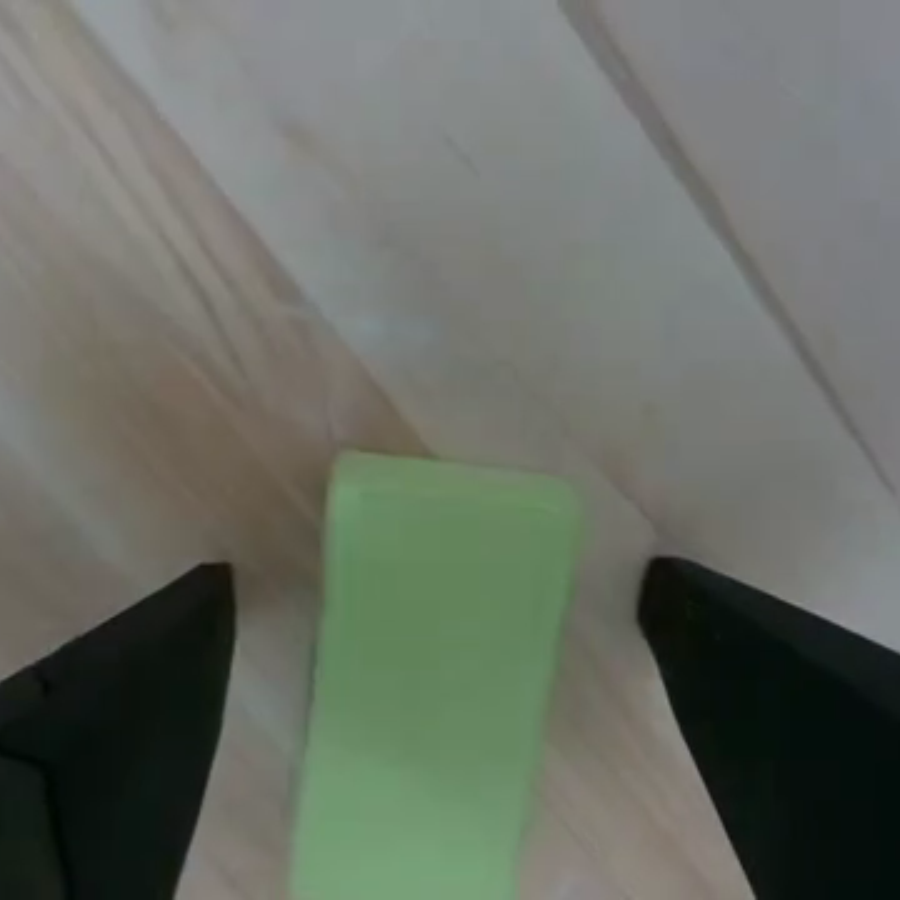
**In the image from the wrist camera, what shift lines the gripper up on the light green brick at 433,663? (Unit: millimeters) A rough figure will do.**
2 mm left and 5 mm down

